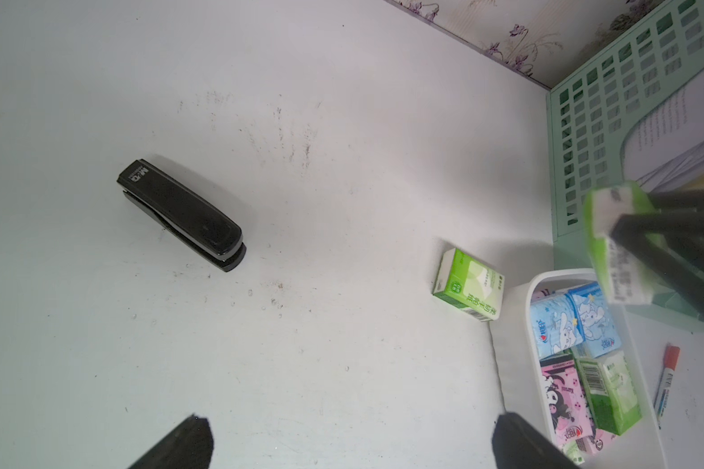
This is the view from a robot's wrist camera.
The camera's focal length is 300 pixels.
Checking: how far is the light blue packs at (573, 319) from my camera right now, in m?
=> 0.332 m
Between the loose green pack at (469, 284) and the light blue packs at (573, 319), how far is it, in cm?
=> 12.1 cm
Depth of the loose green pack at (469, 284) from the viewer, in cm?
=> 33.0 cm
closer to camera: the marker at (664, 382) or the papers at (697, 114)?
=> the papers
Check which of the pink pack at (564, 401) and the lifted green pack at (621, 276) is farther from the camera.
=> the pink pack
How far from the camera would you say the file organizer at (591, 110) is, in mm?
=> 435 mm
